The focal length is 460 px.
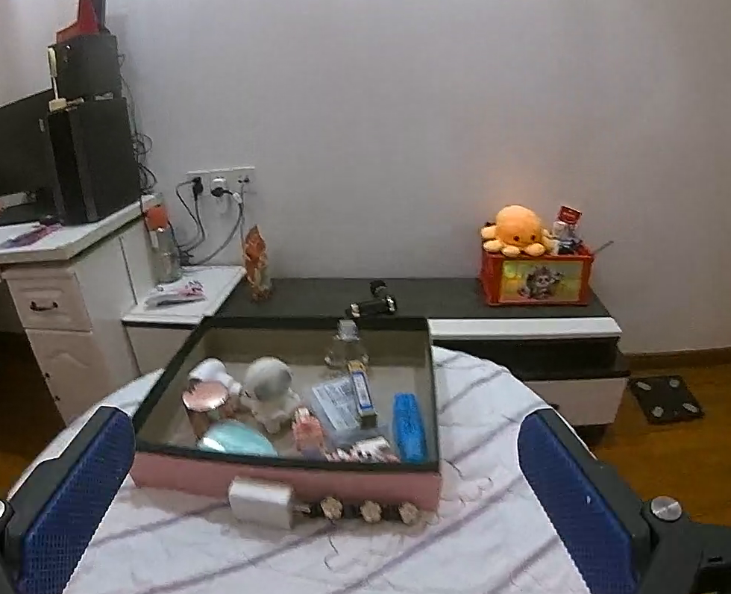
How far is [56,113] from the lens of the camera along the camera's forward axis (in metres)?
1.046

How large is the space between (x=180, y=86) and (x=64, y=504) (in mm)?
1560

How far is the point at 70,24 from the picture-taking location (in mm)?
1001

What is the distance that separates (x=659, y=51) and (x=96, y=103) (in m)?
1.825

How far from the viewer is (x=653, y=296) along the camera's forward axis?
4.918 feet

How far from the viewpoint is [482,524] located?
0.334 m

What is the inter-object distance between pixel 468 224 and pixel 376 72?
56.1 cm

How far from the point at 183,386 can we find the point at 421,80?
1.162m

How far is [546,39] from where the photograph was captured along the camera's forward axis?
1185mm

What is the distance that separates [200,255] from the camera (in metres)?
1.569

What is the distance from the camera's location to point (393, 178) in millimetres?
1418

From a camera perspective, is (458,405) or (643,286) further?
(643,286)

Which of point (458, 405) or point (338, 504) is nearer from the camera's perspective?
point (338, 504)

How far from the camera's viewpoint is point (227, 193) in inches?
57.56

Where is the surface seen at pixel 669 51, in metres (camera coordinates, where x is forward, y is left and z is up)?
(1.134, -1.049, 0.800)

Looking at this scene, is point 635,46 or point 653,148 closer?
point 635,46

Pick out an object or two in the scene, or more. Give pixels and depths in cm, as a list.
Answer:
- pink box (288, 484): 34.6 cm

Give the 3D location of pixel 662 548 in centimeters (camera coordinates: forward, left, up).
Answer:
(5.8, -5.2, -4.3)
